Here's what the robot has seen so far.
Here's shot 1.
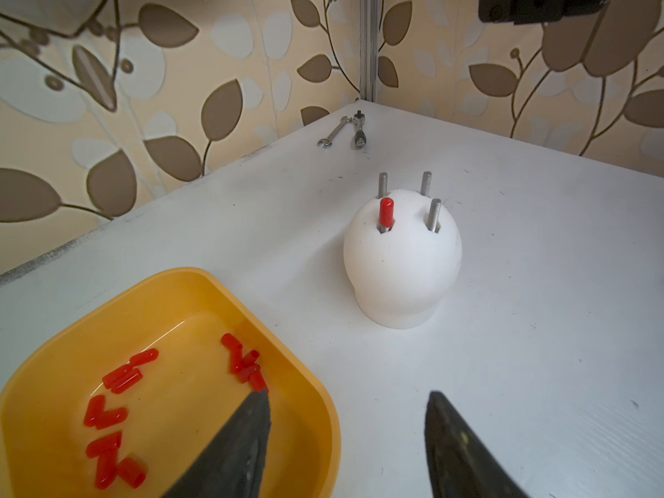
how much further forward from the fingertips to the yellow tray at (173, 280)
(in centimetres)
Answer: 17.6 cm
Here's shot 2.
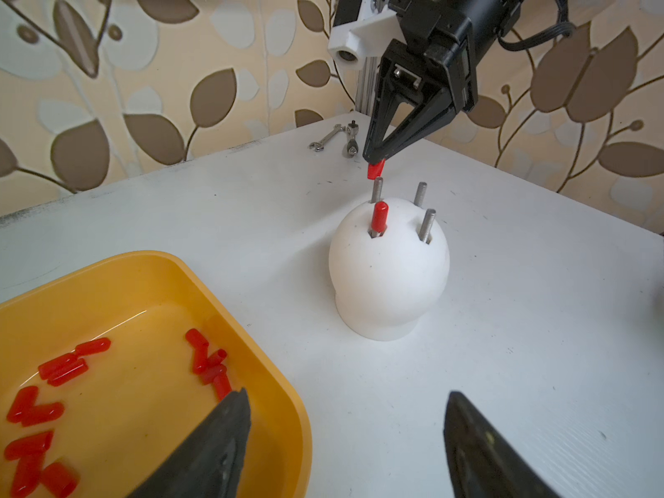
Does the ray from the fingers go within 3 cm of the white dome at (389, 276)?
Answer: No
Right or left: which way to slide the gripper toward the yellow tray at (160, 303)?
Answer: Left
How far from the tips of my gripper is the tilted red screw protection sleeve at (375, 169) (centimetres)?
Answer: 21.5 cm
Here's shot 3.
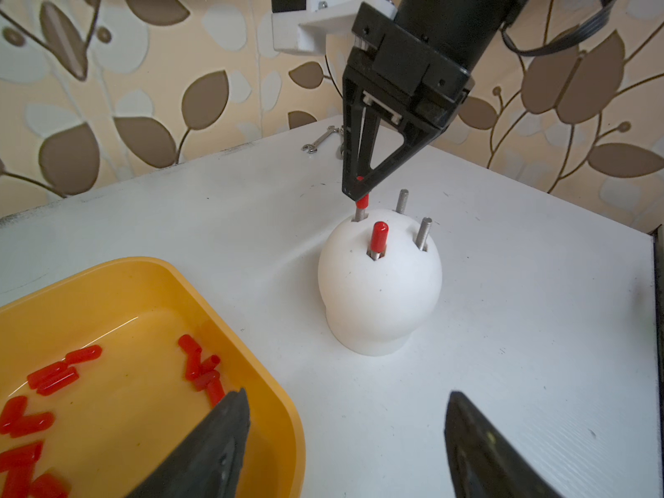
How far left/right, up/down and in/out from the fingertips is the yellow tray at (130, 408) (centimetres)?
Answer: Left: 17.4 cm, down: 12.0 cm and forward: 8.1 cm
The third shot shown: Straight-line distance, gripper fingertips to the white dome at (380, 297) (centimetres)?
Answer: 13.5 cm
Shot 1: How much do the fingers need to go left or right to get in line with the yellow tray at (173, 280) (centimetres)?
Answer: Left: 17.6 cm
